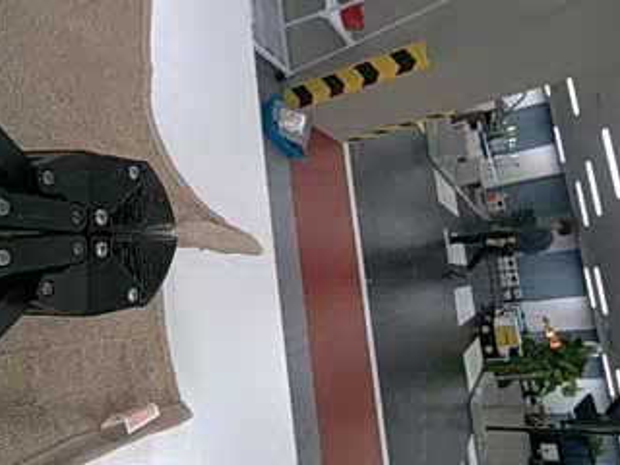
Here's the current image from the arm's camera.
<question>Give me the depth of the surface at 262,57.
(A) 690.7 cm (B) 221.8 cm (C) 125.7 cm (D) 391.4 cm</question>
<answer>B</answer>
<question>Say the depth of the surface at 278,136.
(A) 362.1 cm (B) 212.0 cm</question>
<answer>B</answer>
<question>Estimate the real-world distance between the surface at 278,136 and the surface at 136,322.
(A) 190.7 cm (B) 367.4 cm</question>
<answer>A</answer>
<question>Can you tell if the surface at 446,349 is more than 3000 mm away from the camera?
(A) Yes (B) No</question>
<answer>A</answer>
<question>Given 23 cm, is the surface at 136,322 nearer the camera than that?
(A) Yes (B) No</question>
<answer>B</answer>
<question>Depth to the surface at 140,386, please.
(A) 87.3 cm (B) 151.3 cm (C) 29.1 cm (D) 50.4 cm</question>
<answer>C</answer>
